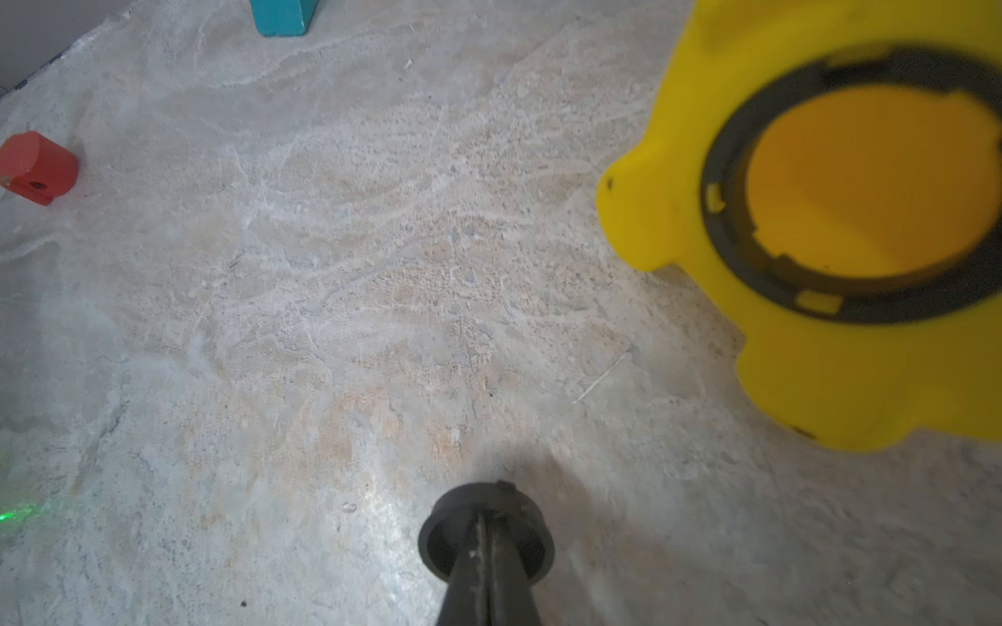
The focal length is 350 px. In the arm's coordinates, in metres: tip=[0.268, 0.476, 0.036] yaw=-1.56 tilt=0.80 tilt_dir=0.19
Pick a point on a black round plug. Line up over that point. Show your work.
Black round plug: pixel (444, 543)
Where the gripper would land: (497, 521)
Offset right in the image ≈ -0.012 m
Offset up in the image ≈ -0.002 m
Image right, in the arm's axes = (cos(yaw), sin(yaw)) = (cos(-1.56), sin(-1.56)) = (0.011, -1.000)
Image up, in the arm's axes = (-sin(yaw), cos(yaw)) = (1.000, 0.011)
Move = offset right × image right + offset up × image up = -0.012 × (0.011, -1.000) + (-0.002) × (1.000, 0.011) = (-0.002, 0.012) m
New position = tip + move = (0.268, 0.476) + (-0.002, 0.012) = (0.266, 0.488) m
Distance to move = √((-0.002)² + 0.012²) = 0.012 m
Lined up before moving (within 0.02 m)? 0.012 < 0.02, so yes
